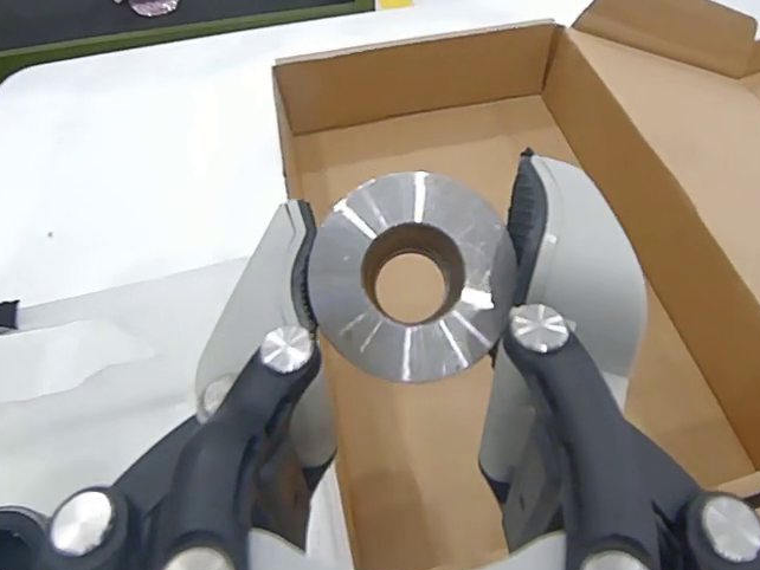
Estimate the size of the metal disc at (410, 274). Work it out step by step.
Physical size ≈ 4.1 cm
Endpoints: (390, 381), (429, 174)
Apparent size = √((429 - 390)² + (381 - 174)²) = 211 px
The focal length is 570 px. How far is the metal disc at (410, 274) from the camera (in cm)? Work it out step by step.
Distance = focal length × physical size / apparent size = 570 × 4.1 / 211 = 11.1 cm
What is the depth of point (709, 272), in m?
0.30
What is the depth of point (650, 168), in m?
0.34
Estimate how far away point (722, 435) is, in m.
0.29
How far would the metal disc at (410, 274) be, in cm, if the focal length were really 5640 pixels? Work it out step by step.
Distance = focal length × physical size / apparent size = 5640 × 4.1 / 211 = 109.6 cm
